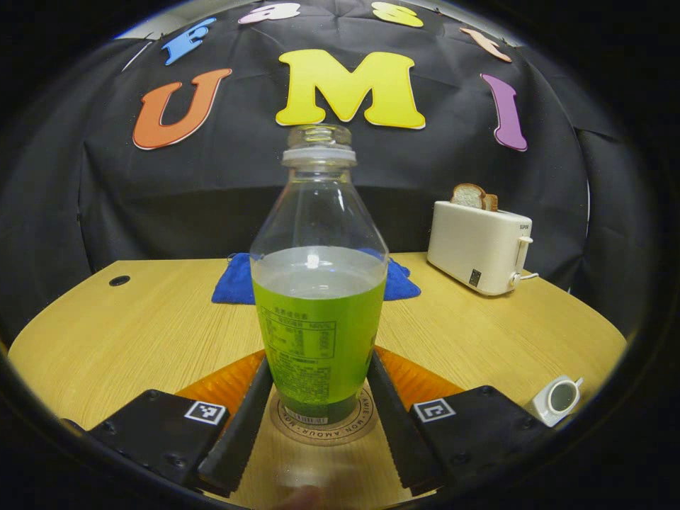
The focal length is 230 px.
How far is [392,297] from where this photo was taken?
1.045 ft

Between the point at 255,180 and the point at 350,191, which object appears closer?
the point at 350,191

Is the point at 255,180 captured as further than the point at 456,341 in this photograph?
Yes

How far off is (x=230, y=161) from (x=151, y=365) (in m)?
0.421

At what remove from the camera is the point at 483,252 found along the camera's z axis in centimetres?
30.6

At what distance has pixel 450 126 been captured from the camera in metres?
0.396

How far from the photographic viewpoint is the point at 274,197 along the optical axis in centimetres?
41.2

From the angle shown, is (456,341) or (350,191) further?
(456,341)

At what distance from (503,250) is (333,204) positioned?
32.4 cm

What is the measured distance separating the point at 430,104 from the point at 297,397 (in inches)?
23.80

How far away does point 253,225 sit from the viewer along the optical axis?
0.433 metres

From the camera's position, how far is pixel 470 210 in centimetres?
32.7

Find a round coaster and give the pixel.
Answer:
(329, 431)

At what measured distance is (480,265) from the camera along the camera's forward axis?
0.313 meters

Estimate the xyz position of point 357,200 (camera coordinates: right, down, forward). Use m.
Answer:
(0.007, -0.025, 0.087)

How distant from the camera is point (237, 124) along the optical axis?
35.6 cm

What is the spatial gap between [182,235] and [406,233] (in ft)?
1.681

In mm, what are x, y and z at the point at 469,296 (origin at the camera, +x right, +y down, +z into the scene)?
(219, 76, 324)
